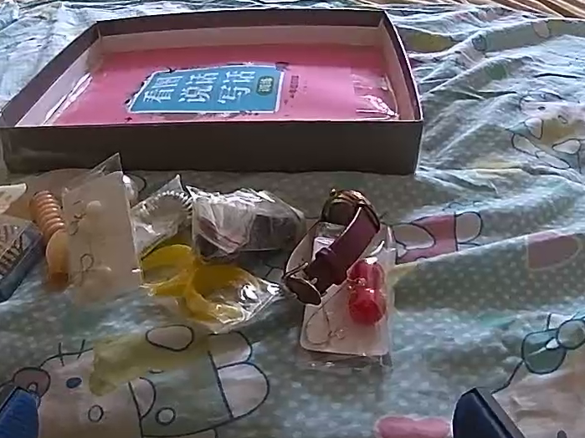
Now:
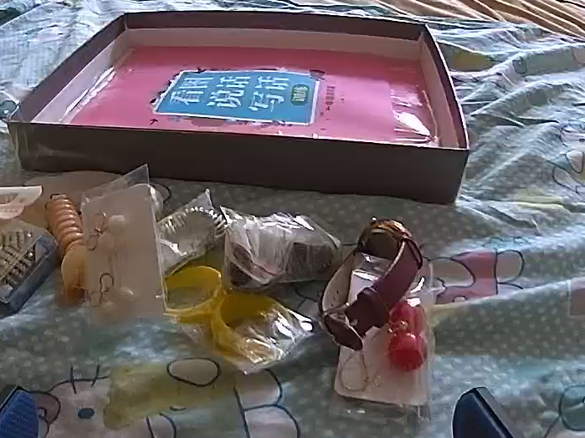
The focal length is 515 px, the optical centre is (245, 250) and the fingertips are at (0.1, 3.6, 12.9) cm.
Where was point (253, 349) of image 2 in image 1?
[222, 312]
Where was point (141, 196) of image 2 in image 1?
[115, 182]
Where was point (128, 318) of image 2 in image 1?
[108, 294]
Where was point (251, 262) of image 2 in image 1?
[216, 233]
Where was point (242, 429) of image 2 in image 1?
[216, 386]
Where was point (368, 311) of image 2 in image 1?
[327, 270]
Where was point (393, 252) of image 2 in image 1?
[350, 217]
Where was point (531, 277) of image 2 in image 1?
[489, 235]
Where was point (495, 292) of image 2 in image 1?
[454, 251]
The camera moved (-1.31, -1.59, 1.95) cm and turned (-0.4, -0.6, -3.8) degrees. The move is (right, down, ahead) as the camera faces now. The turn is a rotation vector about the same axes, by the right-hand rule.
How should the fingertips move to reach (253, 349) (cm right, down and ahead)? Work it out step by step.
Match in image 1: (222, 312)
Lens distortion: small
With the camera's turn undone = (222, 312) rotated by (0.4, 0.6, 3.8) degrees = (223, 307)
Shift in y = 307 - 349 = -42 px
Pixels from centre = 307 - 250 = 57 px
Depth = (focal length * move down - pixels from centre * move ahead) / shift = (515 * (-1.59) - 57 * 1.95) / (-42) = (-818.85 - 111.15) / (-42) = -930 / (-42) = 22.1 cm
Right of the camera = (x - centre x) * depth / focal length = (253 - 245) * 22.1 / 515 = 0.3 cm
Down from the camera = (y - centre y) * depth / focal length = (349 - 250) * 22.1 / 515 = 4.2 cm
Offset = (right, down, depth) - fingertips = (0.3, 4.2, 22.1) - (0.1, 3.6, 12.9) = (0.2, 0.6, 9.2) cm
Between the fingers? no
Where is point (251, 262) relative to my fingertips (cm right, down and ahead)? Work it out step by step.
Match in image 1: (216, 233)
Lens distortion: small
With the camera's turn undone = (216, 233) rotated by (0.4, 0.6, 3.8) degrees = (223, 228)
Shift in y = 228 - 262 = -34 px
Pixels from centre = 228 - 250 = -22 px
Depth = (focal length * move down - pixels from centre * move ahead) / shift = (515 * (-1.59) - (-22) * 1.95) / (-34) = (-818.85 - (-42.9)) / (-34) = -775.95 / (-34) = 22.8 cm
Right of the camera = (x - centre x) * depth / focal length = (251 - 245) * 22.8 / 515 = 0.3 cm
Down from the camera = (y - centre y) * depth / focal length = (262 - 250) * 22.8 / 515 = 0.5 cm
Offset = (right, down, depth) - fingertips = (0.3, 0.5, 22.8) - (0.1, 3.6, 12.9) = (0.2, -3.1, 9.9) cm
Between the fingers? no
